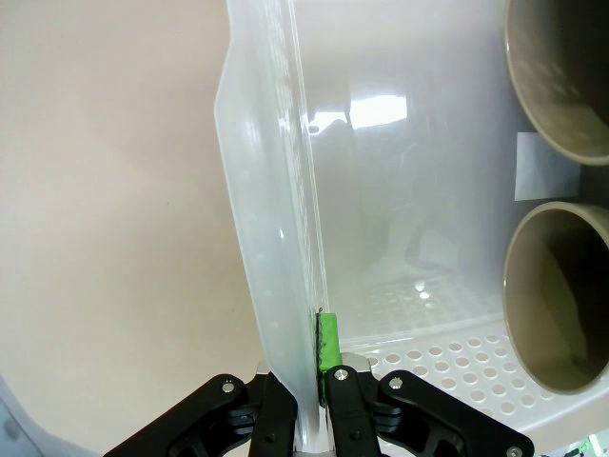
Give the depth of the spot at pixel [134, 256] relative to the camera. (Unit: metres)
About 0.217 m
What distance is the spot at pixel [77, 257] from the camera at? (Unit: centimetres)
About 22.5 cm
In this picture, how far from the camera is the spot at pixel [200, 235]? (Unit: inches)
About 8.1 in
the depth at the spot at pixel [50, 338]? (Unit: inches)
About 10.5 in
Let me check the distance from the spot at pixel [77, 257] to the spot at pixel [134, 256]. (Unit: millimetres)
About 59 mm
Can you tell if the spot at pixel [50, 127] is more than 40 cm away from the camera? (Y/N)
N
